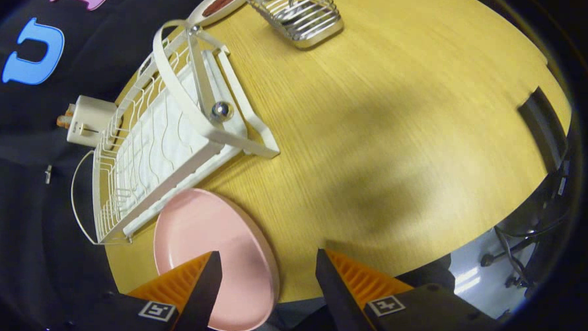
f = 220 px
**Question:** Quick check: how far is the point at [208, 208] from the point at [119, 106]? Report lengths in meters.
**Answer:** About 0.294 meters apart.

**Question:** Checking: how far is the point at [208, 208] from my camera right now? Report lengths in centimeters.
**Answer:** I'd say 22.3 centimeters.

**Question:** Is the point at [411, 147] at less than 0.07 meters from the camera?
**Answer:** nope

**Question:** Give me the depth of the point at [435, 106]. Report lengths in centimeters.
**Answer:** Somewhere near 14.5 centimeters.

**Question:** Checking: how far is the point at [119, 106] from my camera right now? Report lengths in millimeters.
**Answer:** The camera is 289 millimeters from the point at [119, 106].

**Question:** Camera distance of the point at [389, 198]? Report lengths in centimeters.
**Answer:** Roughly 15.4 centimeters.

